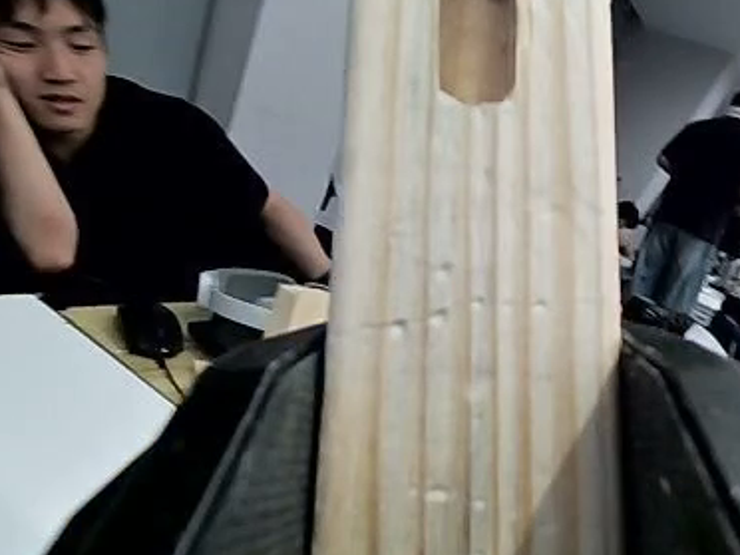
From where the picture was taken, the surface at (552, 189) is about 8.2cm away.
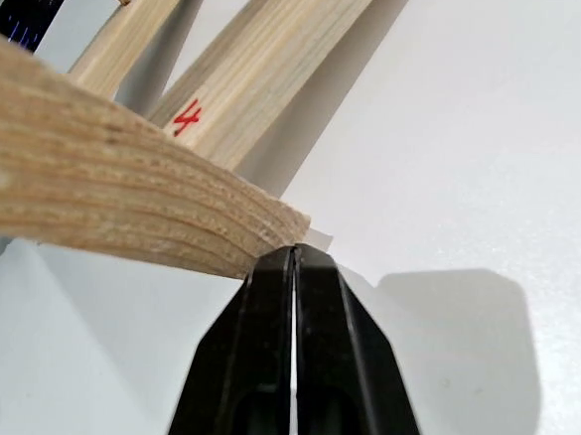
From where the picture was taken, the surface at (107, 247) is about 6.8cm away.
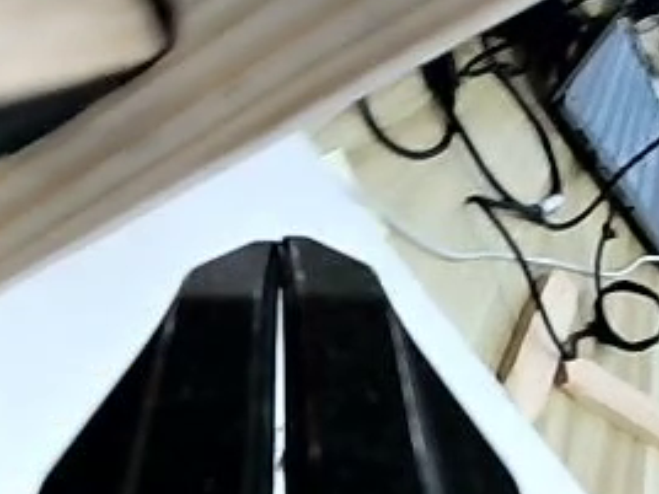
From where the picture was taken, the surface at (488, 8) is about 6.8cm away.
